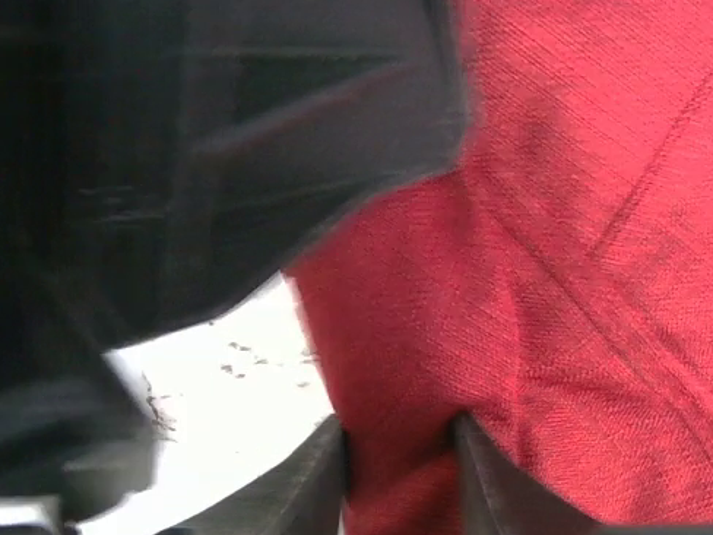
side shift to align with the cloth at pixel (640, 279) - right 0.061 m
the cloth camera depth - 0.145 m
